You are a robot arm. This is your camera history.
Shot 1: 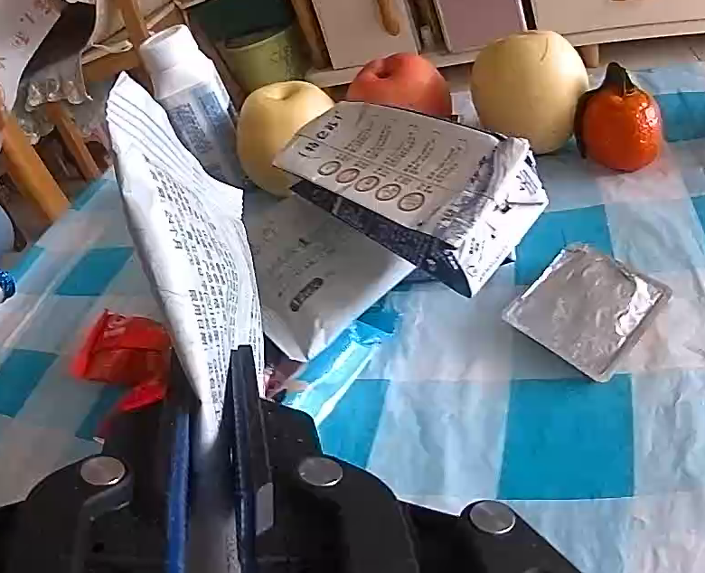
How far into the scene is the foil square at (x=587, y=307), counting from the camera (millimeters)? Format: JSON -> {"result_mm": 240}
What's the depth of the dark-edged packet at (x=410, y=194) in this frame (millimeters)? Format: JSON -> {"result_mm": 222}
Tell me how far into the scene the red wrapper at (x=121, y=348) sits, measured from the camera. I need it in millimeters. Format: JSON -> {"result_mm": 291}
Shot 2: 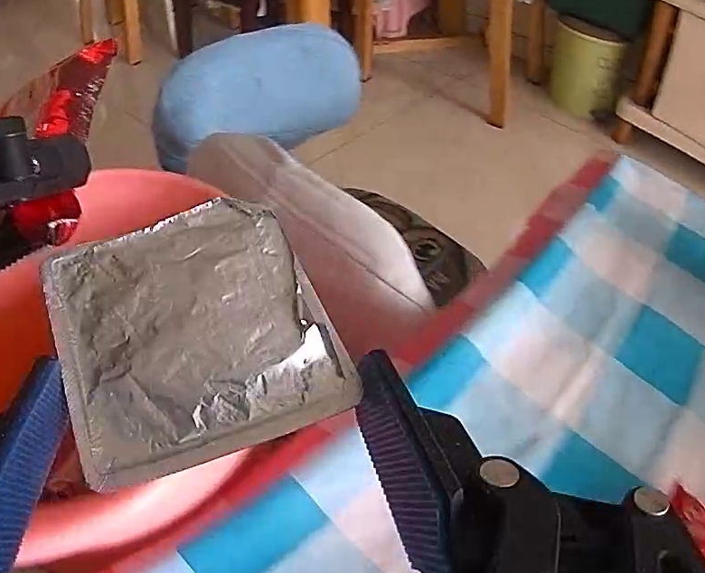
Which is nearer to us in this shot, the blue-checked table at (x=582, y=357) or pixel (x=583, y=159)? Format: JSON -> {"result": "blue-checked table at (x=582, y=357)"}
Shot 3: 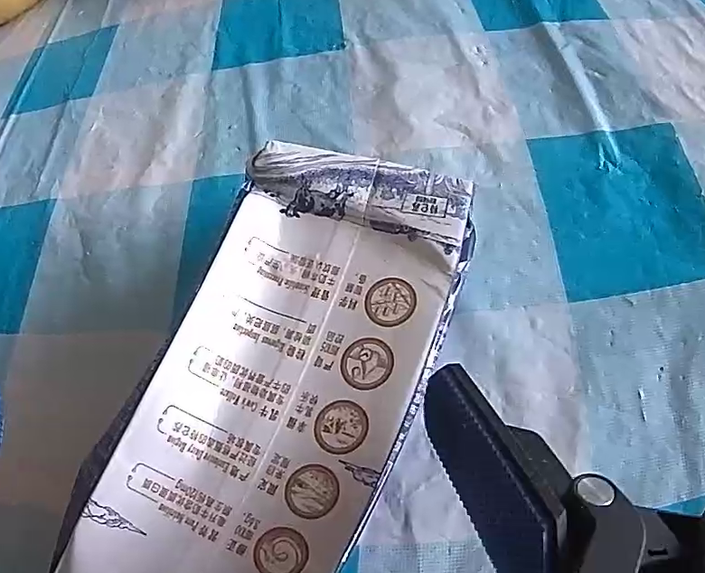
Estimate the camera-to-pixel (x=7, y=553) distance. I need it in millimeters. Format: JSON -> {"result_mm": 123}
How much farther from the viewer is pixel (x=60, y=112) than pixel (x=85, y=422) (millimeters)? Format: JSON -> {"result_mm": 68}
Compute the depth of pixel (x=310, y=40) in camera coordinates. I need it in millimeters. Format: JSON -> {"result_mm": 206}
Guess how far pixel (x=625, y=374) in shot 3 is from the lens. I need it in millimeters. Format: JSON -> {"result_mm": 131}
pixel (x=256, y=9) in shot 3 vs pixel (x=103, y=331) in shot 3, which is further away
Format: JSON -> {"result": "pixel (x=256, y=9) in shot 3"}
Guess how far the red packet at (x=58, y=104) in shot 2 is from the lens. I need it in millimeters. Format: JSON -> {"result_mm": 168}
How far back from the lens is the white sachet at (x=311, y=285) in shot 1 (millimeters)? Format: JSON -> {"result_mm": 251}
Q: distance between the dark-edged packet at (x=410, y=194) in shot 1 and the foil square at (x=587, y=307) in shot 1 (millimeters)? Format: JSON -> {"result_mm": 99}
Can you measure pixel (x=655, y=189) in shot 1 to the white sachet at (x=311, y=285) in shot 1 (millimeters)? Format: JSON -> {"result_mm": 211}
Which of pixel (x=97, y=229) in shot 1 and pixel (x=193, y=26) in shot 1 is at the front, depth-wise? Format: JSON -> {"result": "pixel (x=97, y=229) in shot 1"}
